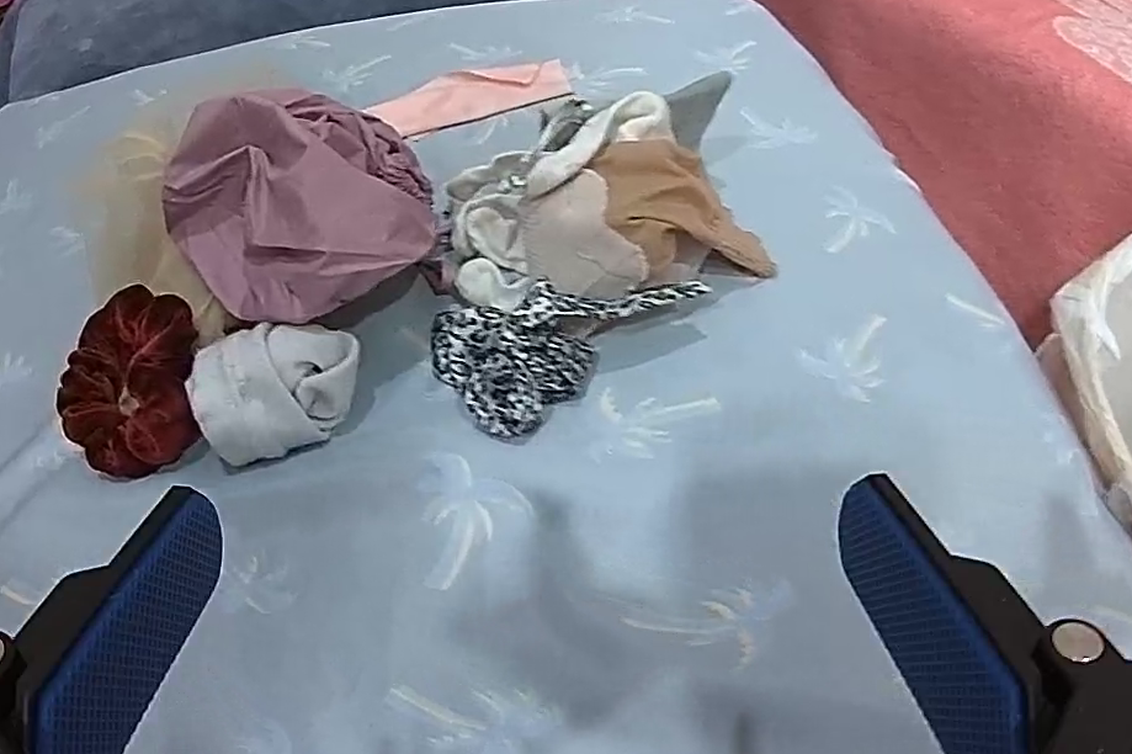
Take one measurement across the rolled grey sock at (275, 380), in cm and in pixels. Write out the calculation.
True span ~ 5.0 cm
Edges: (259, 324), (296, 450)
Span in pixels = sqrt((296 - 259)**2 + (450 - 324)**2) = 131 px
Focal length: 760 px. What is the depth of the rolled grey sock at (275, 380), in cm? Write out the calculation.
Distance from the camera = focal length * true span / span in pixels = 760 * 5.0 / 131 = 29.0 cm
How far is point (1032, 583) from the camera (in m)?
0.21
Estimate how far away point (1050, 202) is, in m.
0.43
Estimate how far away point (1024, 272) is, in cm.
46.5
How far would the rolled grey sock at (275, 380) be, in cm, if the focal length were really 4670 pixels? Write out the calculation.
Distance from the camera = focal length * true span / span in pixels = 4670 * 5.0 / 131 = 178.2 cm
